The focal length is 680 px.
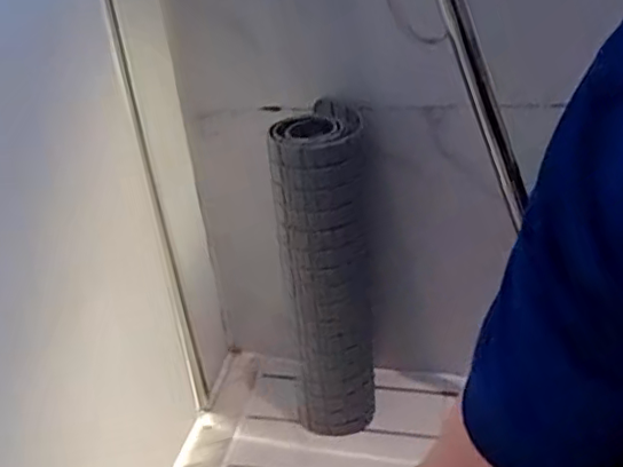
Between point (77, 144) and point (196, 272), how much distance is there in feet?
0.856

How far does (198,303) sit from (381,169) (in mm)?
350

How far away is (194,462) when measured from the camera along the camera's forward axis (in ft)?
2.533

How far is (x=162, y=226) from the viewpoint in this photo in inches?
32.69

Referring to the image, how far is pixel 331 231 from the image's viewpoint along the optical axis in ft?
2.217

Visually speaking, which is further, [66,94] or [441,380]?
[441,380]

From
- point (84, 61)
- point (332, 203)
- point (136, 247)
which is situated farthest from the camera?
point (136, 247)

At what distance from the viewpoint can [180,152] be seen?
79.8cm

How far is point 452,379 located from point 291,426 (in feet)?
0.699

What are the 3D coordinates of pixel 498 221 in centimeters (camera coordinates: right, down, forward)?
(21.2, -1.4, 77.5)

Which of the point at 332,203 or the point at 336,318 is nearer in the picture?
the point at 332,203

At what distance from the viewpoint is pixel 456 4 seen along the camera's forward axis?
0.613 metres

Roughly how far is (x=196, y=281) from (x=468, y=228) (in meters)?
0.360

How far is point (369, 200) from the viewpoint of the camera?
0.696 meters

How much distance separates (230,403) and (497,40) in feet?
1.716

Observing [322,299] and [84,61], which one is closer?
[84,61]

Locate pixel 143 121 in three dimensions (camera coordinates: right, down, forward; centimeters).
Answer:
(-18.4, -12.2, 74.2)

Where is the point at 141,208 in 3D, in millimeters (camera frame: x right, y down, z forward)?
(-200, -29, 798)

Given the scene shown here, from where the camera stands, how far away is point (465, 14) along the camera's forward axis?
0.618 m

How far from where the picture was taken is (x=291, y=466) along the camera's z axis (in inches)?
30.57

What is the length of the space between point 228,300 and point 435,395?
30.3 centimetres

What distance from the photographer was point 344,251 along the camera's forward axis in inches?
27.53

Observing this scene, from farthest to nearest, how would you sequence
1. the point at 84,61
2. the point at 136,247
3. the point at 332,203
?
the point at 136,247, the point at 332,203, the point at 84,61
